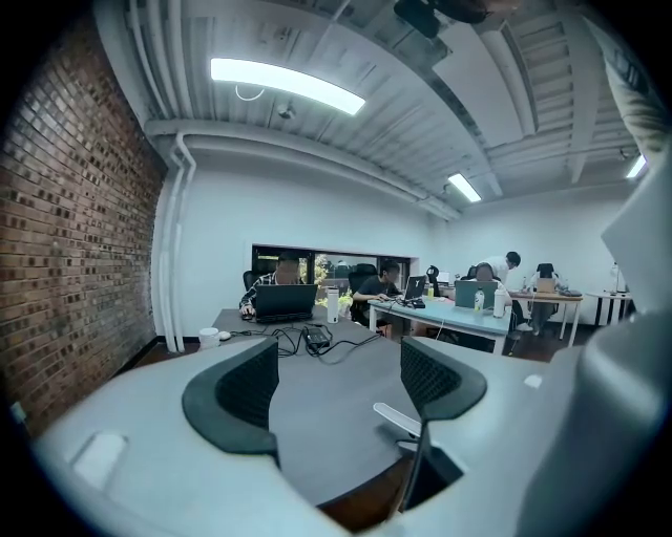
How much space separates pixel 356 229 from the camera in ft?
9.005

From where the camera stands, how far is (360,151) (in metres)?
2.193

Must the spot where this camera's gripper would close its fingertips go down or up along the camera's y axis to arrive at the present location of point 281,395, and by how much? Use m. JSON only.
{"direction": "down", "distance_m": 0.279}

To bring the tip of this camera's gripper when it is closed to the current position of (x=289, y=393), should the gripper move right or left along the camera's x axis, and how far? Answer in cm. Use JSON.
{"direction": "left", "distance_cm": 13.5}

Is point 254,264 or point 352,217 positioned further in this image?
point 352,217

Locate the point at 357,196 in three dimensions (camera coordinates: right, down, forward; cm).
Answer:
(34.6, -125.2, 273.3)

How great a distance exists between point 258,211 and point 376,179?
1.783 metres

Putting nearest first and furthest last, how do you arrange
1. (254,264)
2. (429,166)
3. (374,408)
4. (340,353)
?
(374,408), (340,353), (254,264), (429,166)

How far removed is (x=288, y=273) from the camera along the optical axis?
1.198 m

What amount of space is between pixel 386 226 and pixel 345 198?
3.429 feet

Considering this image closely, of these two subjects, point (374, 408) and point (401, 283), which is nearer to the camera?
point (374, 408)

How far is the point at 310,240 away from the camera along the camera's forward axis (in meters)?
2.342

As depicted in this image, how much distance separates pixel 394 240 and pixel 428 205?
3.366 ft

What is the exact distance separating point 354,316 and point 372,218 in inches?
72.90

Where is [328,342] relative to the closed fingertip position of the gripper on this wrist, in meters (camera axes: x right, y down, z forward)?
(-0.051, 0.269, 0.505)

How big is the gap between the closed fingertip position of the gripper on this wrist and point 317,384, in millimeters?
396

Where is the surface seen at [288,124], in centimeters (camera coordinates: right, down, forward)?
(-65.5, -184.2, 160.0)

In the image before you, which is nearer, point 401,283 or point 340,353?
point 340,353

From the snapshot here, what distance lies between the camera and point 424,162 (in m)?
2.243

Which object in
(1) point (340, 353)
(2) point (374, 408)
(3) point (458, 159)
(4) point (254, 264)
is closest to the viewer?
(2) point (374, 408)

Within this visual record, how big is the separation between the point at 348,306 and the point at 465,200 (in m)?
3.658

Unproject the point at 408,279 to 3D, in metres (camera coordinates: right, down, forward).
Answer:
(0.646, 0.133, 1.374)

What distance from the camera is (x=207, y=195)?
1.590 meters

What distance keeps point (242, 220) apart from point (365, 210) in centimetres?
208.0

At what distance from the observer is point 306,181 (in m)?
2.261

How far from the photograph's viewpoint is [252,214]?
1.909 m

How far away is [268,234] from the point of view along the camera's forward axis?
6.662ft
